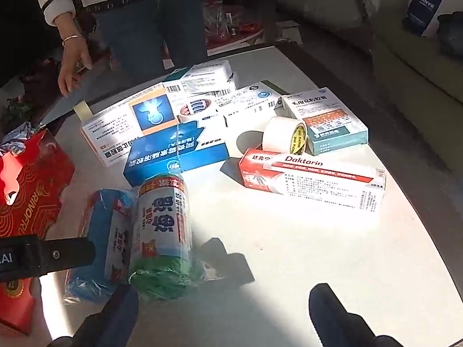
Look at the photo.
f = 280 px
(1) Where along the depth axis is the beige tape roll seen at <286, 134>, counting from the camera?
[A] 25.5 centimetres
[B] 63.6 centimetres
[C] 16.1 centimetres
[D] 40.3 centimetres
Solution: A
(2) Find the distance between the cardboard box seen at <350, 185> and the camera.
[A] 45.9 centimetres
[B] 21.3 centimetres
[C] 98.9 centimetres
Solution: B
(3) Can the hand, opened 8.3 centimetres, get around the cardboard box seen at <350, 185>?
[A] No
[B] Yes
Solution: B
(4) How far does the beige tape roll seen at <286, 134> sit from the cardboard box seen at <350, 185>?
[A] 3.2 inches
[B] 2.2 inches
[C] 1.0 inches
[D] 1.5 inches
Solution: A
